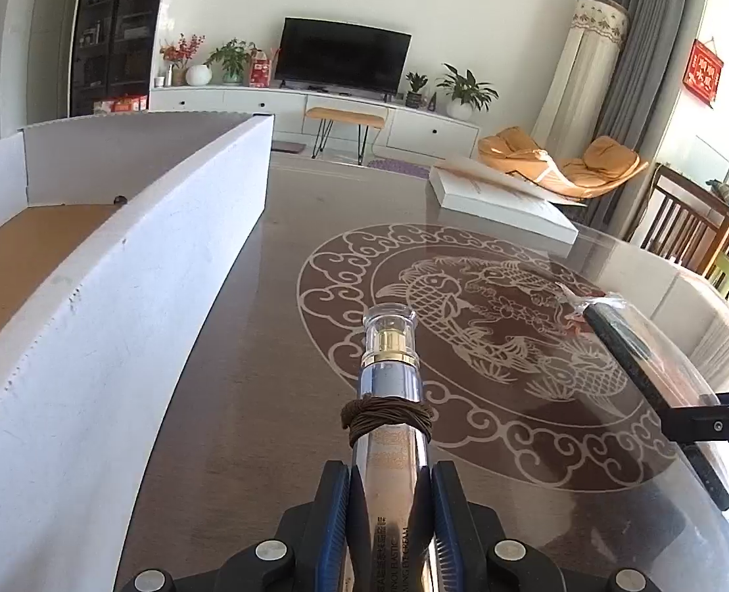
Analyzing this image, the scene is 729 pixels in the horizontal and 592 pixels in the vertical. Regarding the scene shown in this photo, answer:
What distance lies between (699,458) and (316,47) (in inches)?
120.00

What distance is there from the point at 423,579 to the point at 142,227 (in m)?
0.14

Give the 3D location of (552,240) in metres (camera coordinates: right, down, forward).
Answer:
(0.258, -0.086, 0.520)

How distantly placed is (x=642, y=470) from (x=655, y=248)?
8.145 feet

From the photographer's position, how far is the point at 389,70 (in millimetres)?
2585

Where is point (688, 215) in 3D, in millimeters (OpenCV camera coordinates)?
(1839, -572, 1768)

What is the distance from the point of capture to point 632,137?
6.790 feet

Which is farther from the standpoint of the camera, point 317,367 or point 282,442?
point 317,367

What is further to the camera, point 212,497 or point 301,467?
point 301,467

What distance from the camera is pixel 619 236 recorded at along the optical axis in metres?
2.26

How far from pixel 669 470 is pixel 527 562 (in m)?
0.24

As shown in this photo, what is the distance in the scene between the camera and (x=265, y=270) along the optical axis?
30.4 cm

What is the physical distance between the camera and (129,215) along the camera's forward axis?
0.13 metres

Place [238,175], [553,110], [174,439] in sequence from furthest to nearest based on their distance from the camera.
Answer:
[553,110], [238,175], [174,439]

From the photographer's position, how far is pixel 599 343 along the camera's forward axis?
0.32 m

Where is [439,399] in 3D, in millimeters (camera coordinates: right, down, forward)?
(43, 59, 223)

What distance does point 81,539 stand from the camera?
8.6 centimetres

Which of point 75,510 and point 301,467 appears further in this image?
point 301,467

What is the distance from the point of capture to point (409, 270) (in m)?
0.34

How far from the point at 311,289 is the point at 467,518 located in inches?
9.01

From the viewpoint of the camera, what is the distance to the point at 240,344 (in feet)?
0.76

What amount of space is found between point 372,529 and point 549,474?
14.4cm

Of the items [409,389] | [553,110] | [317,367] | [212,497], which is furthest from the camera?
[553,110]
